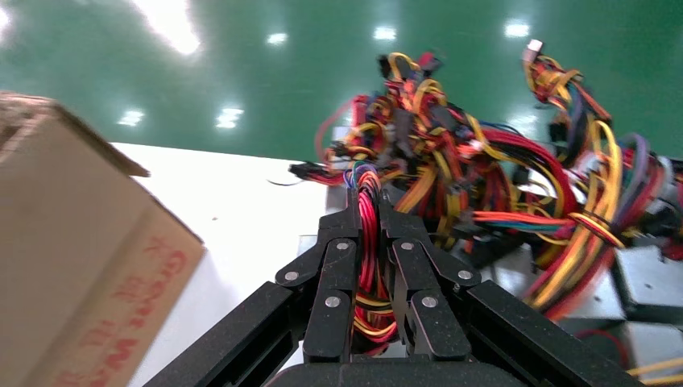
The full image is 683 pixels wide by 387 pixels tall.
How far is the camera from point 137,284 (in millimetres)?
419

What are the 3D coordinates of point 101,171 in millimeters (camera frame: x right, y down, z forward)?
(-242, -26, 348)

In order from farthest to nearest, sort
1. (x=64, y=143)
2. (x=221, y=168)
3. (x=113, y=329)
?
(x=221, y=168) → (x=113, y=329) → (x=64, y=143)

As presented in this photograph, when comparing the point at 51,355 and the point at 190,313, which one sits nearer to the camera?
the point at 51,355

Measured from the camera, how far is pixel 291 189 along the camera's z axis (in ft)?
1.934

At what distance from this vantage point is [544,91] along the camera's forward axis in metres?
0.335

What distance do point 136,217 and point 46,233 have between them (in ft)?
0.301

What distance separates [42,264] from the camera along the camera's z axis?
0.311 metres

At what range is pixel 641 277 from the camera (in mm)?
255

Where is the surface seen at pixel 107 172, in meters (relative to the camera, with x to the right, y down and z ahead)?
(-0.240, -0.026, 0.354)

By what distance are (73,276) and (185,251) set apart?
0.516ft

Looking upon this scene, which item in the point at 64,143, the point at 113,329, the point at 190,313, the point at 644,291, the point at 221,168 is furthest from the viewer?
the point at 221,168

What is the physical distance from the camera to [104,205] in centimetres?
35.6

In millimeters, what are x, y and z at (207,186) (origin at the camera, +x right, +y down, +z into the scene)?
(-242, -19, 619)

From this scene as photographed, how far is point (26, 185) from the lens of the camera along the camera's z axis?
0.956ft

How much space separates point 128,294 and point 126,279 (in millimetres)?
22

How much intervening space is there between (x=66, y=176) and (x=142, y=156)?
0.412 meters

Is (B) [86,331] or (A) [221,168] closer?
(B) [86,331]

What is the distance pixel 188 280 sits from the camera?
0.513m

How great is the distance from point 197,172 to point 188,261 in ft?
0.669

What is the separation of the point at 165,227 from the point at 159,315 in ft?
0.411

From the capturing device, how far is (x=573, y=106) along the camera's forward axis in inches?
11.96

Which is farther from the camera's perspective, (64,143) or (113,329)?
(113,329)
